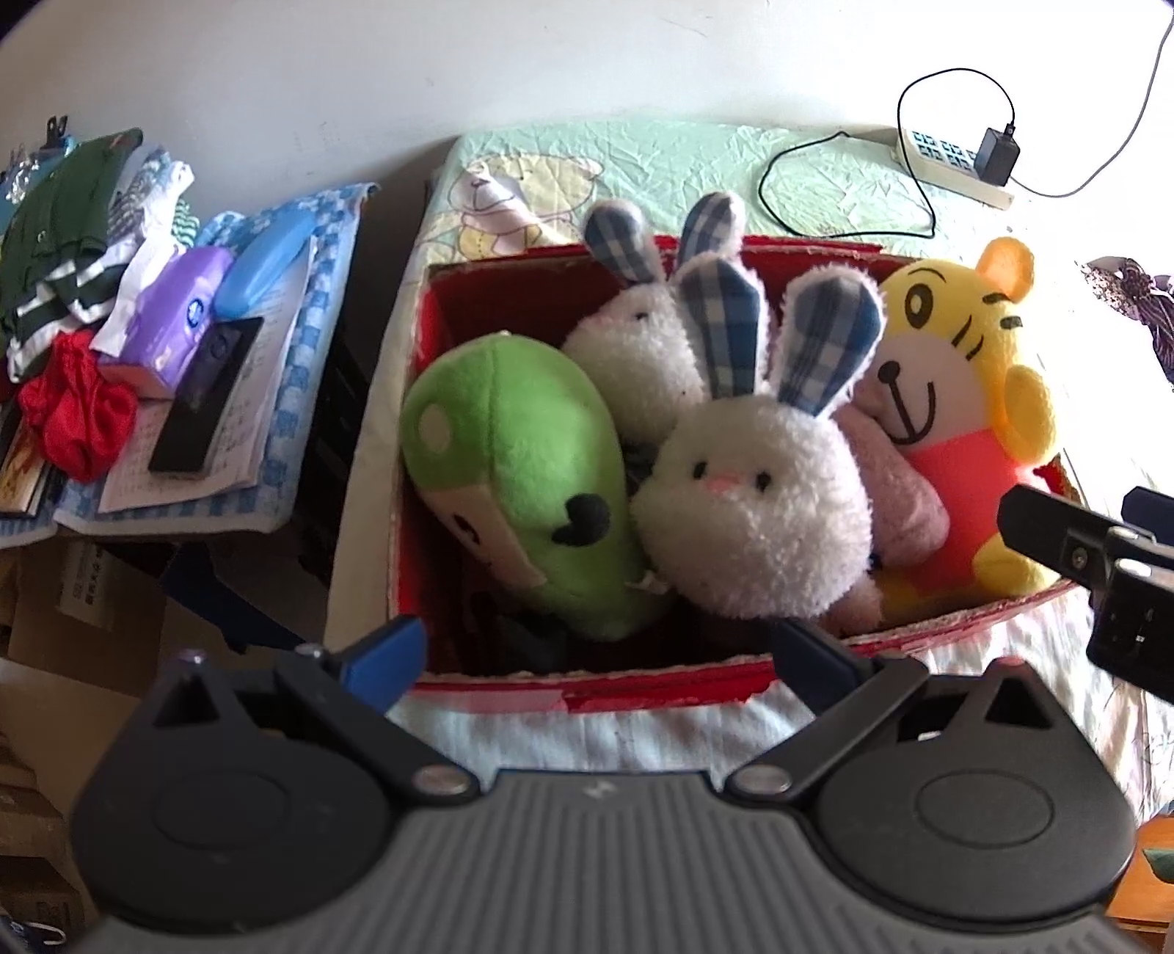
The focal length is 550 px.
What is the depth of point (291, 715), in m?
0.078
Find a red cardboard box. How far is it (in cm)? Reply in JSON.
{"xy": [734, 679], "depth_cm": 16.1}
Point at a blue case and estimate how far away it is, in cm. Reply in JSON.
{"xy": [265, 257], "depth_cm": 41.2}
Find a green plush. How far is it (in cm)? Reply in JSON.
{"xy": [514, 478], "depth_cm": 16.3}
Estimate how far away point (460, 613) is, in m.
0.222
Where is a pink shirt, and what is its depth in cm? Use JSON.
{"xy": [963, 487], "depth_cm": 19.5}
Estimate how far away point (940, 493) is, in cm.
20.1
